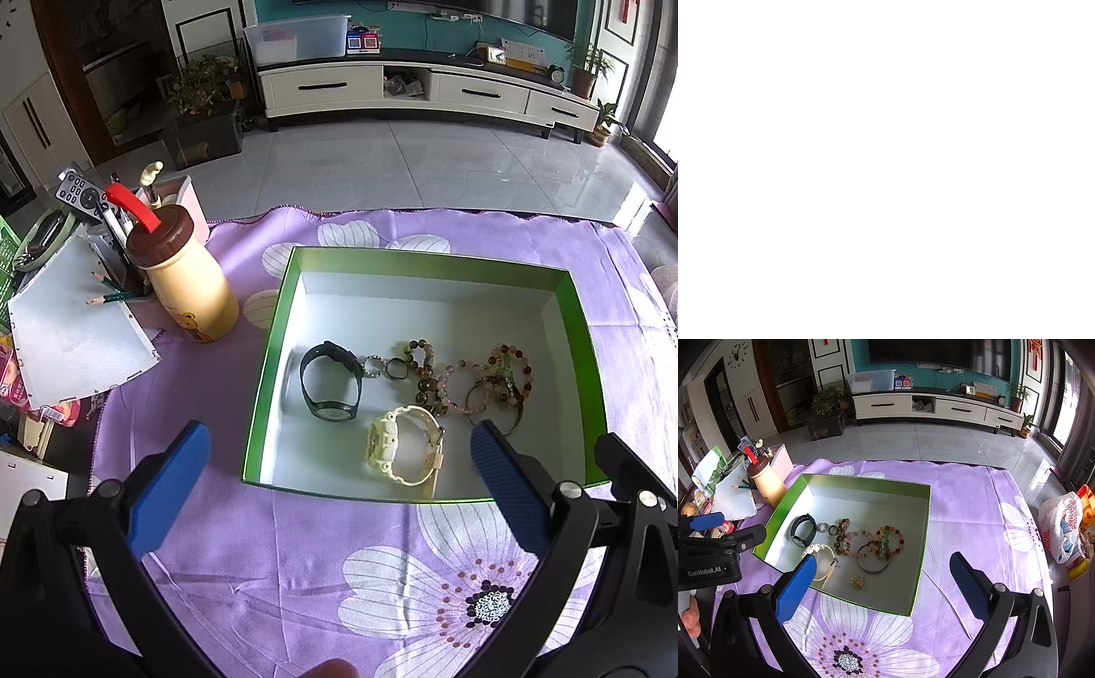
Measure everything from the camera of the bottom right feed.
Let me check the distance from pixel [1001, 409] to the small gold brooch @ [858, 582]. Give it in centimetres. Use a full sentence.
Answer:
The real-world distance between pixel [1001, 409] and the small gold brooch @ [858, 582] is approximately 206.9 cm.
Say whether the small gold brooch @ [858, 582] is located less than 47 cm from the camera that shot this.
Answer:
yes
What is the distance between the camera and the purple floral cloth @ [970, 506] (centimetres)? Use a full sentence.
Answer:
Along the camera's viewing axis, the purple floral cloth @ [970, 506] is 32.1 cm out.
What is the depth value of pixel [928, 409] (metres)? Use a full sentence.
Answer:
Pixel [928, 409] sits 1.449 m from the camera.
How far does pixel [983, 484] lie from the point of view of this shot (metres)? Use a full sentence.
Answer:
In this image, the depth of pixel [983, 484] is roughly 0.359 m.
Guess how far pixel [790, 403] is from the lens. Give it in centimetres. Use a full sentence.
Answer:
Seen from the camera, pixel [790, 403] lies at a depth of 216.3 cm.
